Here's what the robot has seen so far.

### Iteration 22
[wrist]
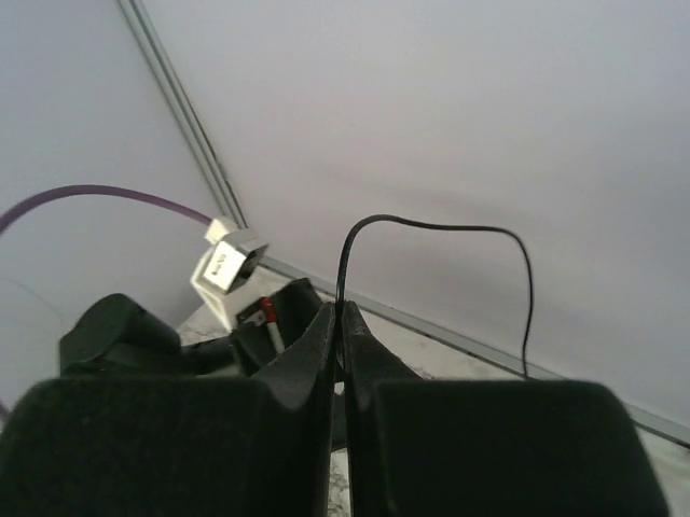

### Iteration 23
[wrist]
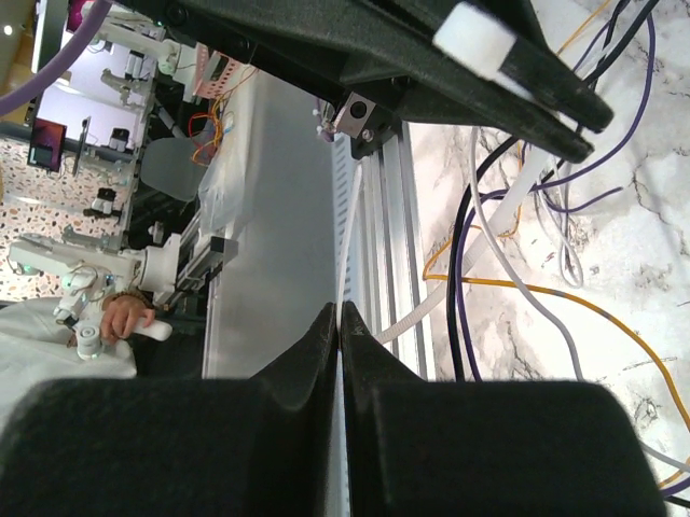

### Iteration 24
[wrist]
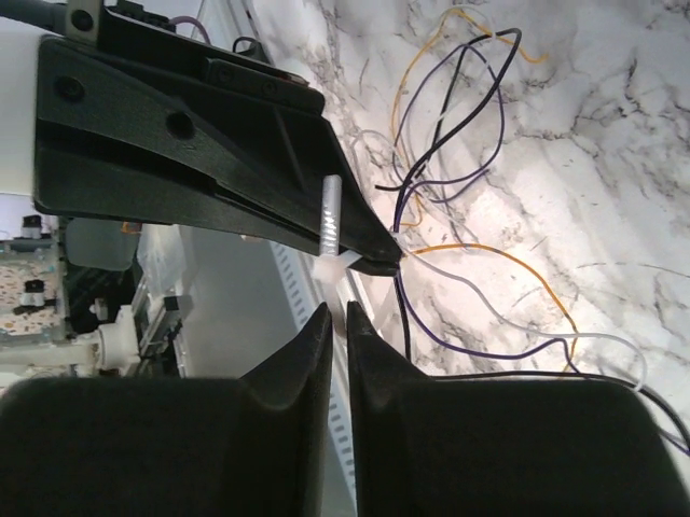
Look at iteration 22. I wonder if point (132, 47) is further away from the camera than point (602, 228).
yep

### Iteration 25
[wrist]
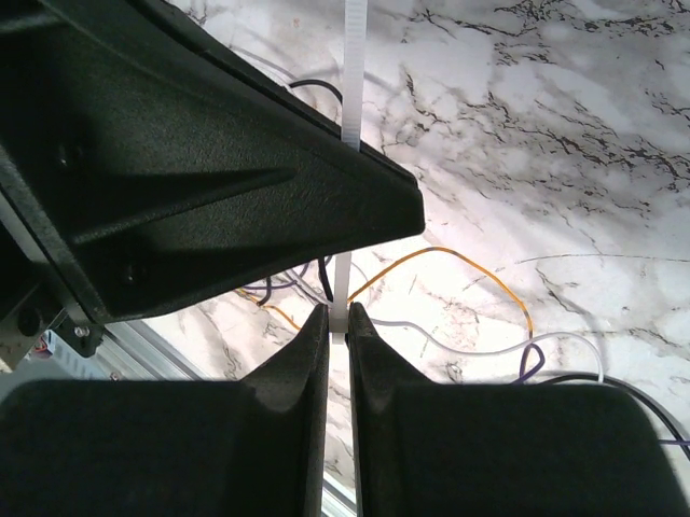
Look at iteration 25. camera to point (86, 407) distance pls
The distance between the camera and point (86, 407) comes out to 3.2 cm.
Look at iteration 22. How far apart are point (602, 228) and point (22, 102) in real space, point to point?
The Euclidean distance from point (602, 228) to point (22, 102) measures 81.2 cm.

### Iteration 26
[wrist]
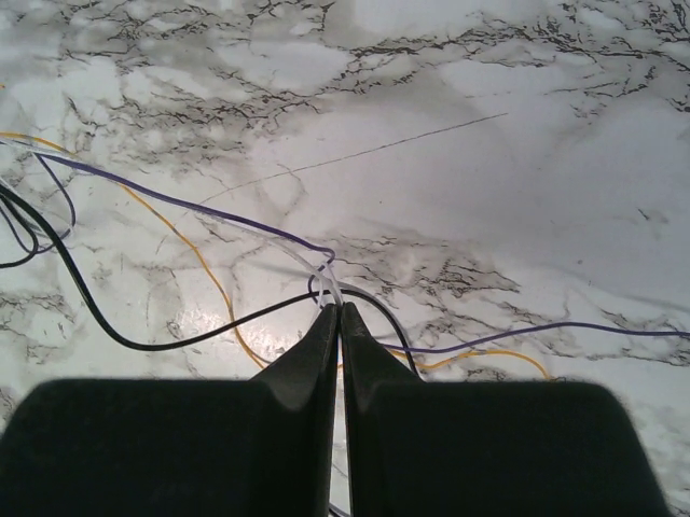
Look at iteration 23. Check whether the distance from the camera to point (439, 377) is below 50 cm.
yep
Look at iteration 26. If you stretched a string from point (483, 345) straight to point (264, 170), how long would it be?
Point (264, 170) lies at a distance from point (483, 345) of about 15.2 cm.
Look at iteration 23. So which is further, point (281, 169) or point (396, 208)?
Of point (281, 169) and point (396, 208), the one with the larger depth is point (281, 169).
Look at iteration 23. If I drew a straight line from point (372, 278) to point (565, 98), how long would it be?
distance from point (372, 278) to point (565, 98) is roughly 32.0 cm
